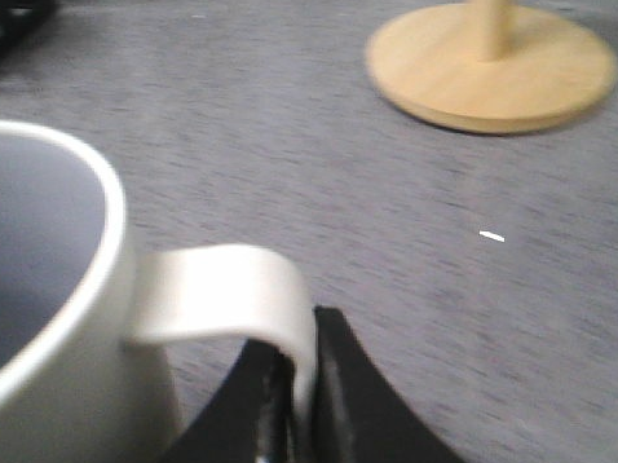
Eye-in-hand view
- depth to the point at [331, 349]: 9.8 cm
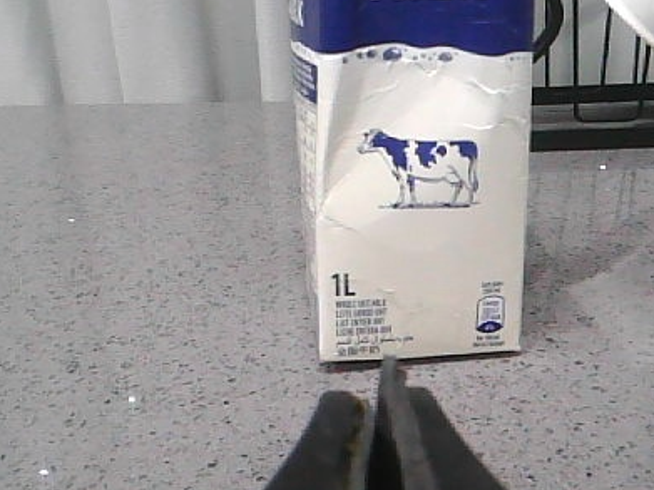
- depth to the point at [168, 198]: 48.7 cm
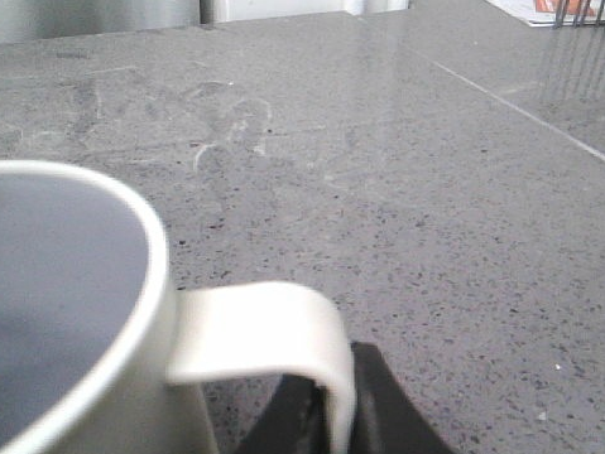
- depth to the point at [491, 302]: 25.3 cm
